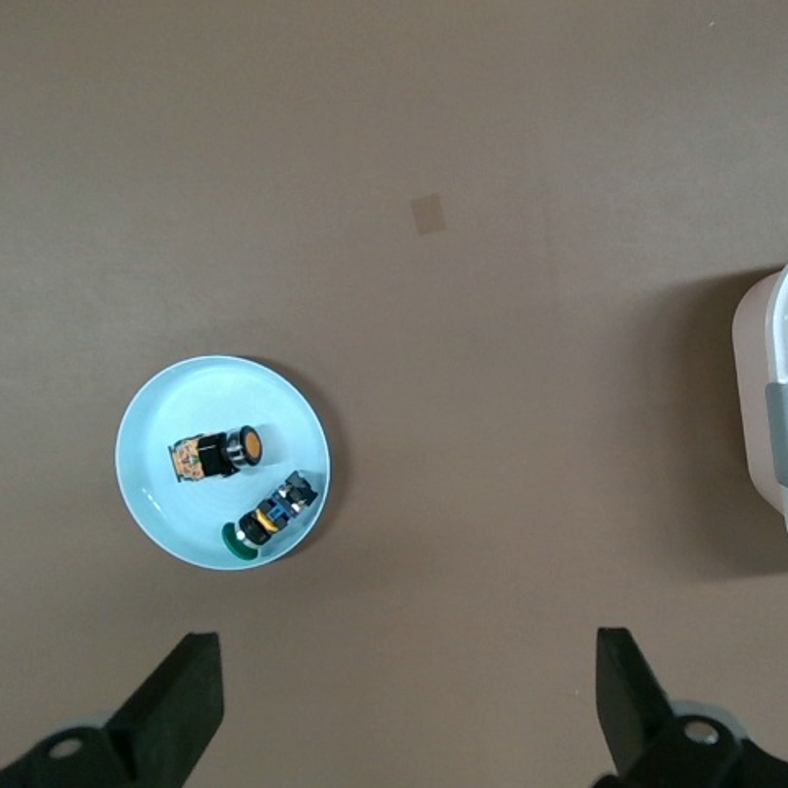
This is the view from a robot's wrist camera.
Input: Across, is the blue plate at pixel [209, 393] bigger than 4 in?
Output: Yes.
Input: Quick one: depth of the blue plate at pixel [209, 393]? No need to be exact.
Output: It's 55 cm away.
